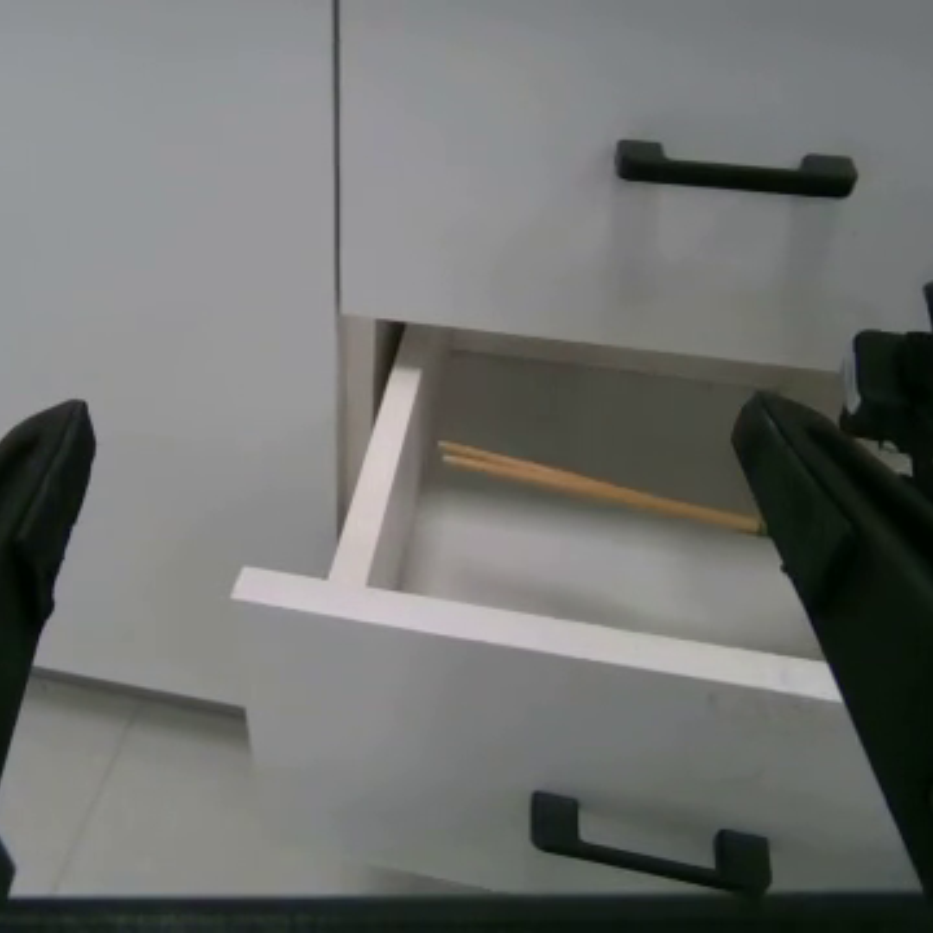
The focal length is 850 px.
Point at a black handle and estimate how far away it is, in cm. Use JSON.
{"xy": [825, 177], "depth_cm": 36.9}
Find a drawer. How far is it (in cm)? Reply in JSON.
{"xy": [550, 644], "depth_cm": 32.3}
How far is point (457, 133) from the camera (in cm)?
40.4
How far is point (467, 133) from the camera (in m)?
0.403
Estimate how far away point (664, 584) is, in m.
0.564
